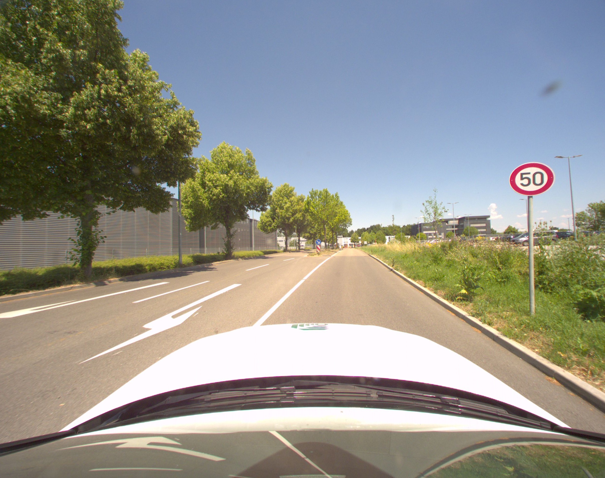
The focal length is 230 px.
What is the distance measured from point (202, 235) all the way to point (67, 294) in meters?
28.1

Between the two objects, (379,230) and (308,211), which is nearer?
(308,211)

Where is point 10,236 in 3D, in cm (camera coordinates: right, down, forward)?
(-2169, -7, 1656)

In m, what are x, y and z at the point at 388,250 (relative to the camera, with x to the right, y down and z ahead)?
(7.88, 1.17, 21.70)

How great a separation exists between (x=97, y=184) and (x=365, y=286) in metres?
10.6

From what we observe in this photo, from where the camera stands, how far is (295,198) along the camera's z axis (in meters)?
33.7

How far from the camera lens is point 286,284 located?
24.5 ft

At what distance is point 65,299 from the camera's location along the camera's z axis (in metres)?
5.81

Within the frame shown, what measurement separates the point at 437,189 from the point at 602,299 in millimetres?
13752

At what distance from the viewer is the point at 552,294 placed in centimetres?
496

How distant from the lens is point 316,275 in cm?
954

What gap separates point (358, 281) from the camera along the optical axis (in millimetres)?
8356

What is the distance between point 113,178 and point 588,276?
14.4 m

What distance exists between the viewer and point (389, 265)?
12.4 m

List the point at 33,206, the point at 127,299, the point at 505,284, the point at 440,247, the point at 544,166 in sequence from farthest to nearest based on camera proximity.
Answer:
the point at 440,247 → the point at 33,206 → the point at 127,299 → the point at 505,284 → the point at 544,166

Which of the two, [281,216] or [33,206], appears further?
[281,216]

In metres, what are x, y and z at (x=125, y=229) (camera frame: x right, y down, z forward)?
(-18.47, -0.84, 23.07)

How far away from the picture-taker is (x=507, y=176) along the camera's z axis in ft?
13.6

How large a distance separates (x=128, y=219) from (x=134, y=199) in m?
16.8

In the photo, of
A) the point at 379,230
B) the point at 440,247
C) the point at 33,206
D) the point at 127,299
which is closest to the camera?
the point at 127,299

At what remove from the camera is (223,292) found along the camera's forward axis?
634cm

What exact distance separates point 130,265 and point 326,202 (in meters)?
22.0

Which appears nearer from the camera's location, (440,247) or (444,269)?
(444,269)
